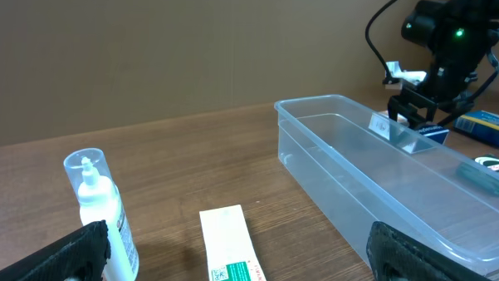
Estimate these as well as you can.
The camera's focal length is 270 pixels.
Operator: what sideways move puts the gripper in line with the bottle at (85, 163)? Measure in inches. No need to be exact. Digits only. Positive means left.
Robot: 5
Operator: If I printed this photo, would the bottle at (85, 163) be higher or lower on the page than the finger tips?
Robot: Higher.
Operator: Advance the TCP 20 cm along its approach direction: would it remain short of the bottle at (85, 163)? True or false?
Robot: False.
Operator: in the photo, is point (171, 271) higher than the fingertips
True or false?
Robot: False.
